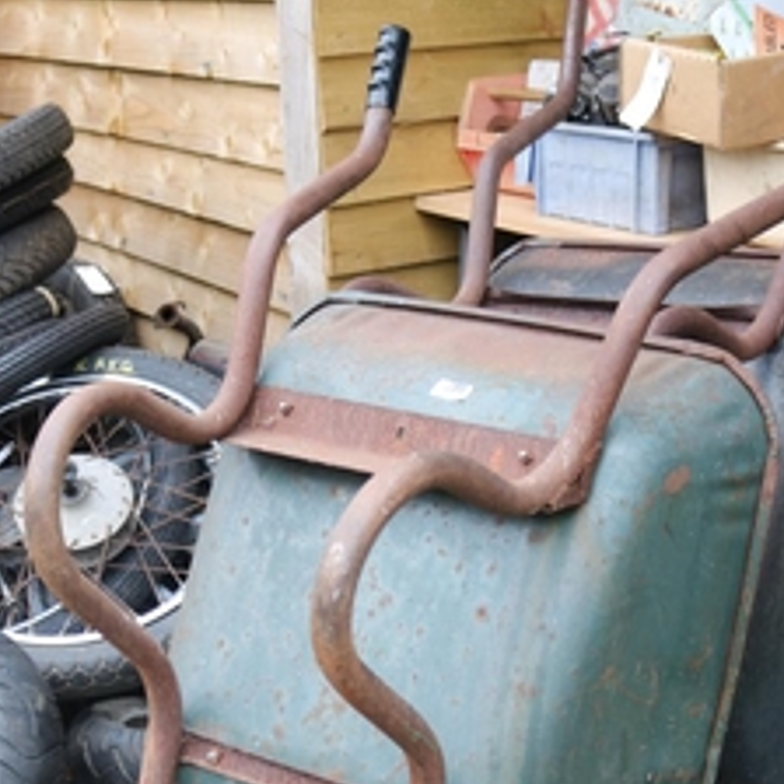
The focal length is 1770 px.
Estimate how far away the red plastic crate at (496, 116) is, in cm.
402.7
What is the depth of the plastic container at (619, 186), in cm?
358.6
